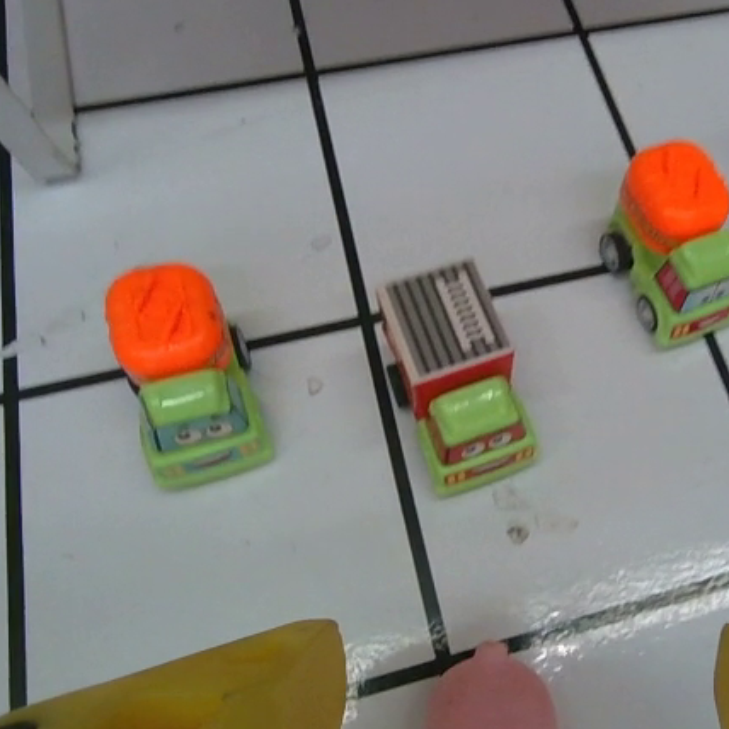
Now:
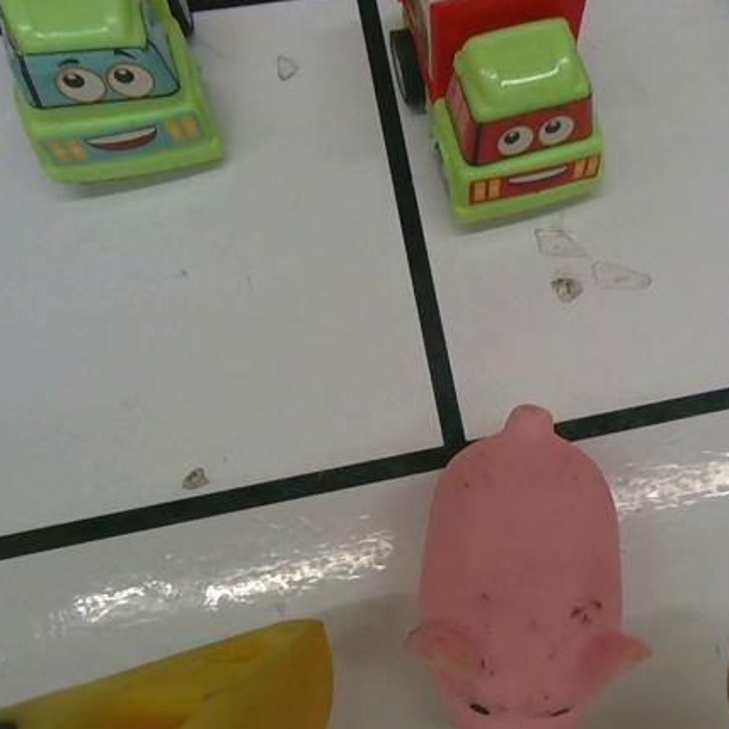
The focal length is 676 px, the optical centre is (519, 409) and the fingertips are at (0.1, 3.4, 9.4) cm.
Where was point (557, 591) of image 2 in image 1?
out of view
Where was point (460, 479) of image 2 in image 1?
[446, 697]
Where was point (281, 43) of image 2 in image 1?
[311, 368]
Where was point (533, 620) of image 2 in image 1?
out of view
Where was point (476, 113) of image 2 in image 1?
[445, 440]
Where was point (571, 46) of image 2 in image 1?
[506, 390]
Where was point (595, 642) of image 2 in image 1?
out of view
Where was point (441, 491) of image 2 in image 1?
[434, 705]
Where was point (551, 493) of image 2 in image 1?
[506, 704]
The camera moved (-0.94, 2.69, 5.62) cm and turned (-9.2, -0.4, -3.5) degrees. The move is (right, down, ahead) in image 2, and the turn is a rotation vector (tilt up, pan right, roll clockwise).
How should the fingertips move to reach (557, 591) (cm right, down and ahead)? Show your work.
In image 1: out of view, so can't triangulate
Estimated depth ≈ 9.4 cm
Right of the camera = (x - centre x) × depth / focal length = (557 - 519) × 9.4 / 676 = 0.5 cm
Down from the camera = (y - centre y) × depth / focal length = (591 - 409) × 9.4 / 676 = 2.5 cm
From the fingertips = (right, down, depth) - fingertips = (0.5, 2.5, 9.4) - (0.1, 3.4, 9.4) = (0.4, -0.9, 0.0) cm
Between the fingers? yes
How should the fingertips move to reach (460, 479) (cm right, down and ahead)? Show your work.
In image 1: (446, 697)
Lens distortion: small
Corrected for the turn = (446, 697) rotated by (9.2, 0.4, 3.5) degrees = (441, 571)
Shift in y = 571 - 479 = 92 px
Pixels from centre = 571 - 409 = 162 px
Depth = (focal length × move down - pixels from centre × move ahead) / shift = (676 × 2.69 - 162 × 5.62) / 92 = (1818.44 - 910.44) / 92 = 908 / 92 = 9.9 cm
Right of the camera = (x - centre x) × depth / focal length = (460 - 519) × 9.9 / 676 = -0.9 cm
Down from the camera = (y - centre y) × depth / focal length = (479 - 409) × 9.9 / 676 = 1.0 cm
From the fingertips = (right, down, depth) - fingertips = (-0.9, 1.0, 9.9) - (0.1, 3.4, 9.4) = (-1.0, -2.4, 0.5) cm
Between the fingers? no
